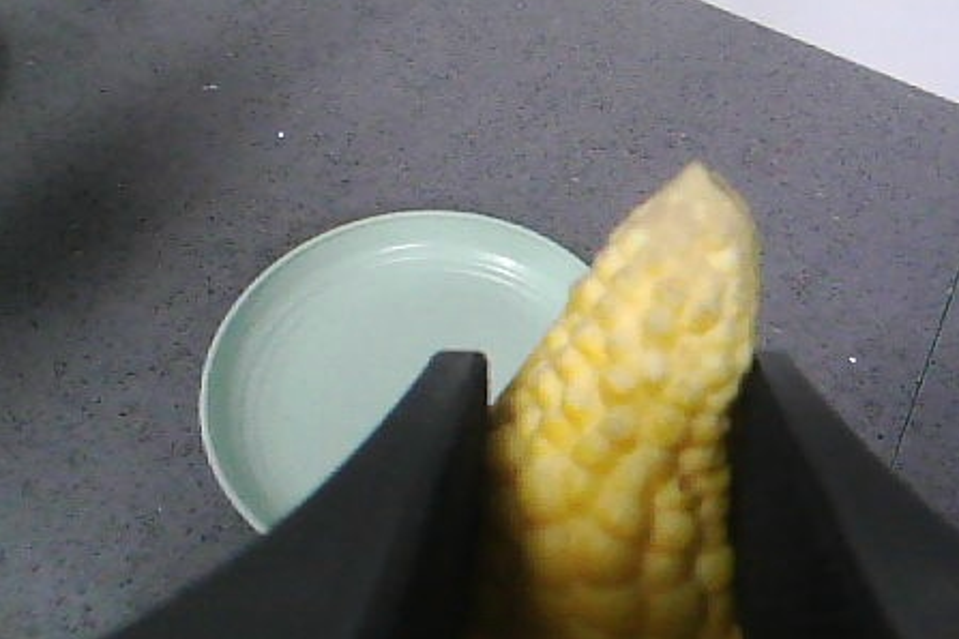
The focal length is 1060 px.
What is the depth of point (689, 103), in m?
0.691
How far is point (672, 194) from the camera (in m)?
0.121
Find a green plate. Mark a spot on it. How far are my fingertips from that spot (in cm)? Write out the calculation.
Where the fingertips would meet: pixel (615, 431), depth: about 12.0 cm
Green plate: pixel (331, 333), depth: about 51.4 cm
Forward = object depth - fingertip depth = 51.4 - 12.0 = 39.4 cm
Right of the fingertips: about -13.7 cm
Down from the fingertips: about 5.0 cm
Distance = sqrt(forward^2 + right^2 + down^2) = sqrt(39.4^2 + (-13.7)^2 + 5.0^2) = 42.0 cm
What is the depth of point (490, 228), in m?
0.555
